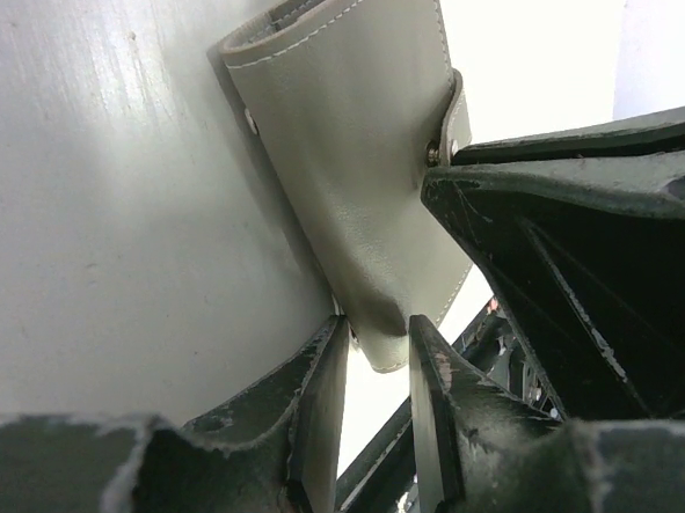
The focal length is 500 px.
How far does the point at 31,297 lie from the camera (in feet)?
0.277

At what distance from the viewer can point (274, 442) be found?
0.063 m

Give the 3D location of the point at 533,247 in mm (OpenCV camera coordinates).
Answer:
(41, -2, 105)

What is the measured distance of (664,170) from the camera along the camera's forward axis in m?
0.072

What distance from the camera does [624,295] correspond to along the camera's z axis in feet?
0.290

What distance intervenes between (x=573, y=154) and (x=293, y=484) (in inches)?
3.39

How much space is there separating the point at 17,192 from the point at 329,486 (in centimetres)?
8.5

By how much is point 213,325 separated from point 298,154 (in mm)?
44

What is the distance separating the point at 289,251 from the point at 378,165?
0.108 feet

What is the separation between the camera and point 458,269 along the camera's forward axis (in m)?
0.173

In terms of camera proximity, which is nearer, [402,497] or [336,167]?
[336,167]

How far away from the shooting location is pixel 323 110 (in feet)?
0.383

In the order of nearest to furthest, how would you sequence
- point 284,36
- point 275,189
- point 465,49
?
point 284,36
point 275,189
point 465,49

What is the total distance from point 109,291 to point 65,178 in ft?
0.070

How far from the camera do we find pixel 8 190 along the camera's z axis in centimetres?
8.0

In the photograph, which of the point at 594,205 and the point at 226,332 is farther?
the point at 226,332

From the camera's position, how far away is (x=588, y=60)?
395 mm

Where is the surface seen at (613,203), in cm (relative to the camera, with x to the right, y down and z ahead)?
(4.2, -0.8, 7.4)

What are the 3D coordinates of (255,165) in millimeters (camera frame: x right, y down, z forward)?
(-20, -21, 120)

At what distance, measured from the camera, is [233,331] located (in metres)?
0.120

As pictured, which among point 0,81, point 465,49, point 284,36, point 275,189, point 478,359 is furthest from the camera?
point 478,359

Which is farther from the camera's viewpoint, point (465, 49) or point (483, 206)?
point (465, 49)

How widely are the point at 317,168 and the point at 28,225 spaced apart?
6.0 centimetres
